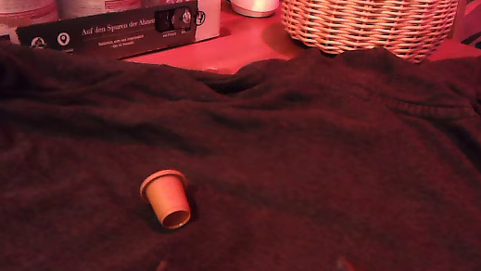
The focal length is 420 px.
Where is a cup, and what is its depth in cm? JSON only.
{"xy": [162, 188], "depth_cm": 26.5}
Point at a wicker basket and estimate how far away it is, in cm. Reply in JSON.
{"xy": [341, 6], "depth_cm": 49.9}
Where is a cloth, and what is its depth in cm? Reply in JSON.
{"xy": [371, 158], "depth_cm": 32.2}
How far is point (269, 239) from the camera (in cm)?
26.4
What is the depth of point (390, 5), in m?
0.48
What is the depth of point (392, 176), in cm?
31.2
